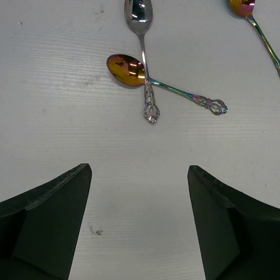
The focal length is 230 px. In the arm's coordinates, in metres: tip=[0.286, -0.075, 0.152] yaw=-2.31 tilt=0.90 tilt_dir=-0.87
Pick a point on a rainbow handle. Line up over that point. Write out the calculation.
Rainbow handle: pixel (175, 89)
Going straight down, the gripper lands at: (125, 158)
Offset right in the image ≈ 0.061 m
Offset up in the image ≈ 0.086 m
Image right, in the arm's axes = (cos(yaw), sin(yaw)) = (cos(-2.31), sin(-2.31)) = (-0.674, -0.739)
Image up, in the arm's axes = (-sin(yaw), cos(yaw)) = (0.739, -0.674)
Move = offset right × image right + offset up × image up = 0.061 × (-0.674, -0.739) + 0.086 × (0.739, -0.674) = (0.022, -0.103) m
Target = tip + move = (0.286, -0.075) + (0.022, -0.103) = (0.308, -0.178) m
Length of the move = √(0.022² + (-0.103)²) = 0.105 m
Lined up already (within 0.02 m)? 0.105 ≥ 0.02, so no
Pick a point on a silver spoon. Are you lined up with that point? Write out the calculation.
Silver spoon: pixel (141, 35)
Going straight down, the gripper lands at: (125, 158)
Offset right in the image ≈ 0.018 m
Offset up in the image ≈ 0.152 m
Image right, in the arm's axes = (cos(yaw), sin(yaw)) = (cos(-2.31), sin(-2.31)) = (-0.674, -0.739)
Image up, in the arm's axes = (-sin(yaw), cos(yaw)) = (0.739, -0.674)
Move = offset right × image right + offset up × image up = 0.018 × (-0.674, -0.739) + 0.152 × (0.739, -0.674) = (0.100, -0.116) m
Target = tip + move = (0.286, -0.075) + (0.100, -0.116) = (0.386, -0.191) m
Length of the move = √(0.100² + (-0.116)²) = 0.153 m
Lined up (within 0.02 m)? 0.153 ≥ 0.02, so no
